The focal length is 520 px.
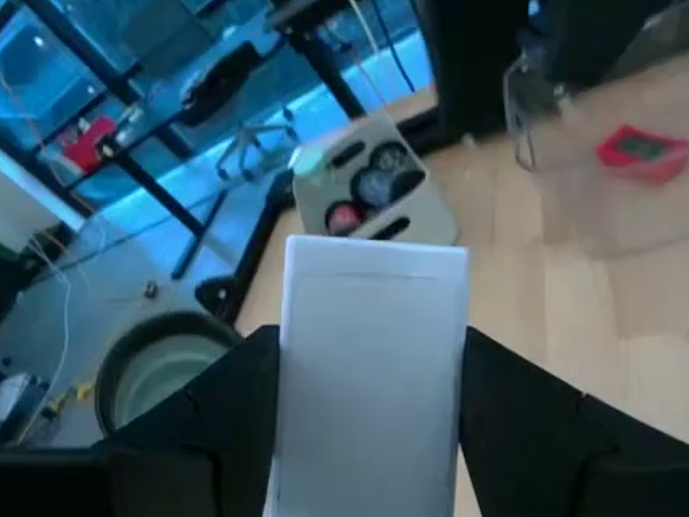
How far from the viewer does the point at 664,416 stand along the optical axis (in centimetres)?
31.4

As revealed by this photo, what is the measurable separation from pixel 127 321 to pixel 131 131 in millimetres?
1176

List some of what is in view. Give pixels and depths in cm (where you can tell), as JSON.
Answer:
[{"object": "red-framed tag", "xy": [643, 150]}, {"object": "white block", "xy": [374, 372], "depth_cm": 9.7}]

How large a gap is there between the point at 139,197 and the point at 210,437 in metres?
4.872

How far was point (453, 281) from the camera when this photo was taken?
0.098 m

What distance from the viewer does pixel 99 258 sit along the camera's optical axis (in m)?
4.176

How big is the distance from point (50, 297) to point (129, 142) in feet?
8.241

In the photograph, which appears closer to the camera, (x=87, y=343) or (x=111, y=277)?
(x=87, y=343)

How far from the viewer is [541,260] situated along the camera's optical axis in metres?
0.443

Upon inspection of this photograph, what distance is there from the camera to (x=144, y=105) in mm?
2705

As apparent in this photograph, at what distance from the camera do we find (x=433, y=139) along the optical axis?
2.084ft

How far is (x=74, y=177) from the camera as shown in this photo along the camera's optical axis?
2.625m

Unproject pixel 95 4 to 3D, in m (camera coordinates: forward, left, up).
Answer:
(3.558, 1.758, 1.799)

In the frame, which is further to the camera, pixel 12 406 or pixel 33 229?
pixel 33 229

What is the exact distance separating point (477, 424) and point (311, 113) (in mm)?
3564

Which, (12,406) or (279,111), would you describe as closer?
(12,406)

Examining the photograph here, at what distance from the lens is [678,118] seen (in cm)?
45.7

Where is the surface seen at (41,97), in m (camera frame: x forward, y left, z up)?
(4.169, 2.528, 1.342)
